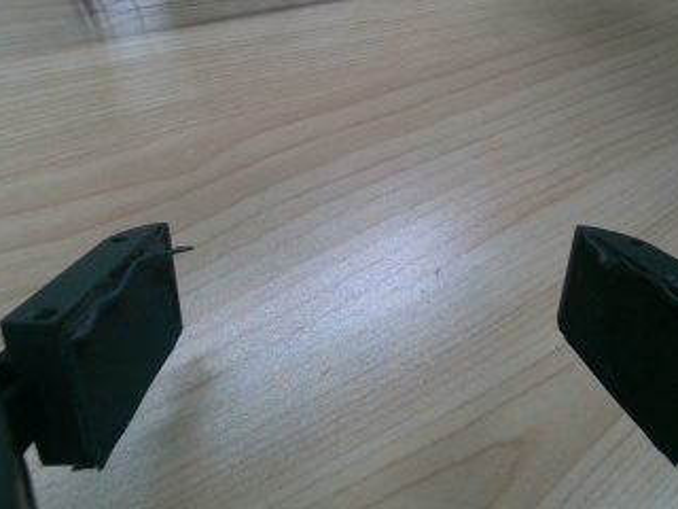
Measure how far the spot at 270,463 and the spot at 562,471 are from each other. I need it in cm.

Around 8.0 centimetres, point to point.

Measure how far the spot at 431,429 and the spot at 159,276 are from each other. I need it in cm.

Around 8.2 centimetres, point to point.

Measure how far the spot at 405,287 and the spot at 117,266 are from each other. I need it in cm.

Around 9.1 centimetres, point to point.

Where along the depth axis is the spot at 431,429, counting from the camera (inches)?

About 4.9 inches.

